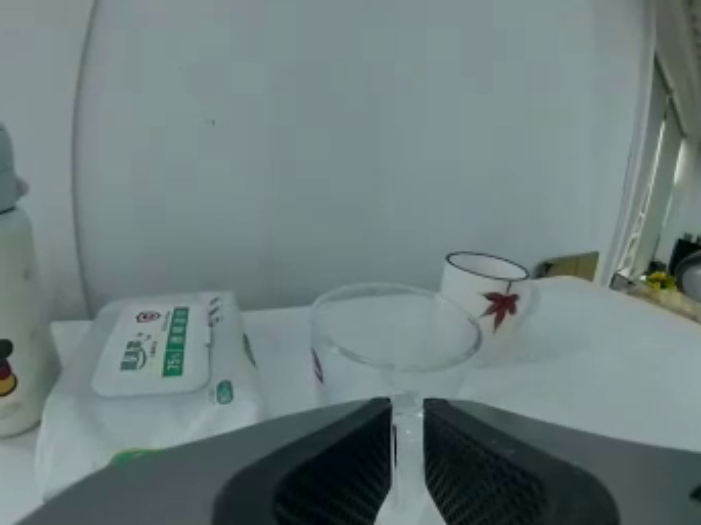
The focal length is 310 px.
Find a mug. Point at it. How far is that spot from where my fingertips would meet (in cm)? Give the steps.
Where the fingertips would meet: at (419, 397), depth ≈ 11.0 cm
Mug: at (491, 289), depth ≈ 24.1 cm
Forward = object depth − fingertip depth = 24.1 − 11.0 = 13.1 cm
Right of the fingertips ≈ 6.7 cm
Down from the fingertips ≈ -2.6 cm
Total distance = √(forward² + right² + down²) = √(13.1² + 6.7² + (-2.6)²) = 14.9 cm
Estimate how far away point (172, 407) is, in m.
0.120
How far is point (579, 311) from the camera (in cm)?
44.1
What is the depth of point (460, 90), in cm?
54.2
